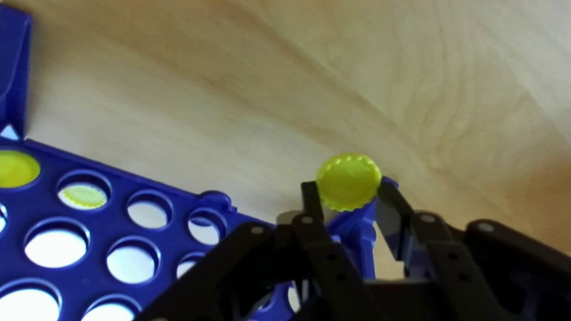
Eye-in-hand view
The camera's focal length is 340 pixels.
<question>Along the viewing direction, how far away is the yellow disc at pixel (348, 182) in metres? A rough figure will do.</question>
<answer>0.17 meters.</answer>
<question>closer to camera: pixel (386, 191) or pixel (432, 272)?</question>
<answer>Pixel (432, 272).</answer>
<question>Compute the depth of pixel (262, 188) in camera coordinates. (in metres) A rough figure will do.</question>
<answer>0.29 meters.</answer>
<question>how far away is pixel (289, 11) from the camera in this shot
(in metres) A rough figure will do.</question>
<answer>0.18 meters.</answer>
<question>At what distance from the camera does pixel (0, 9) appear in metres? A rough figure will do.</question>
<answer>0.17 meters.</answer>
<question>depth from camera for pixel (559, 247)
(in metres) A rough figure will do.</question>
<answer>0.36 meters.</answer>
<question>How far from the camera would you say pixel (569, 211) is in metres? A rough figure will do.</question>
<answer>0.31 meters.</answer>
